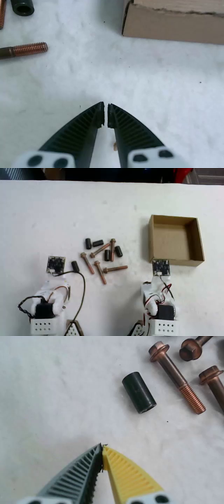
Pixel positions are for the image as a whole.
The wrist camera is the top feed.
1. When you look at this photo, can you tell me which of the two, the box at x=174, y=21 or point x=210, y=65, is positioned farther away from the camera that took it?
Point x=210, y=65
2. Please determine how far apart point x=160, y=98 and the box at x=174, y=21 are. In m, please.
Around 0.080 m
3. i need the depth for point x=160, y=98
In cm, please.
Around 17.4 cm
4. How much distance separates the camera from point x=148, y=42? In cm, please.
Around 18.6 cm
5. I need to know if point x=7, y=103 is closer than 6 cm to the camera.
Nope
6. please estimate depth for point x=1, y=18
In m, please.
Around 0.159 m
